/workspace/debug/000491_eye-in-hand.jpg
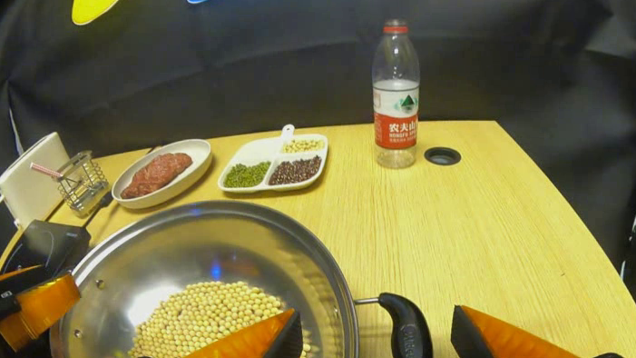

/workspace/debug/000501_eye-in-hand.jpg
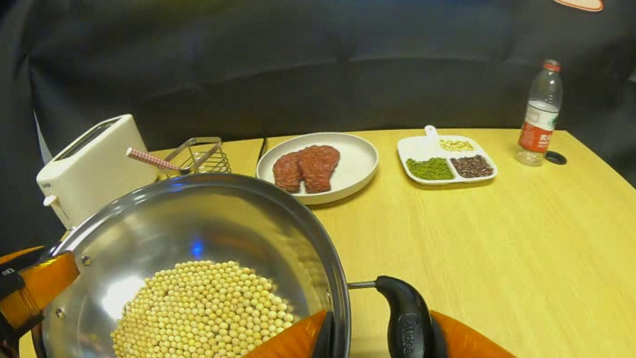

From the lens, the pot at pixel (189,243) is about 0.249 m away.
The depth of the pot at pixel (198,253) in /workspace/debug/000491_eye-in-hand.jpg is 0.263 m.
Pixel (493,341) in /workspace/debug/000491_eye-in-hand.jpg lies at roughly 0.086 m from the camera.
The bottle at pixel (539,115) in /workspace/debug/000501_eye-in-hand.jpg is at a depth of 0.386 m.
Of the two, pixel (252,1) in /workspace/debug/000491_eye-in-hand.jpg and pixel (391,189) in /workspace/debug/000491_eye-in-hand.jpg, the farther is pixel (252,1) in /workspace/debug/000491_eye-in-hand.jpg.
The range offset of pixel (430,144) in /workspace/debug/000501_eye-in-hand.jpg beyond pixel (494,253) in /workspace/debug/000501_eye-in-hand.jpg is 0.226 m.
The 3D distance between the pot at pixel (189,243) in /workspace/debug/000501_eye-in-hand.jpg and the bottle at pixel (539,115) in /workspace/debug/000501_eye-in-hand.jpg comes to 0.553 m.
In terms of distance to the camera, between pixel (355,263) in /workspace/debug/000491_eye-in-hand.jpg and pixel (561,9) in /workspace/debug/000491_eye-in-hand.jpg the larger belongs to pixel (561,9) in /workspace/debug/000491_eye-in-hand.jpg.
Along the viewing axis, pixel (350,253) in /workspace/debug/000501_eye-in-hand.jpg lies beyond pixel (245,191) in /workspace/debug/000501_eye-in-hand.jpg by 0.127 m.
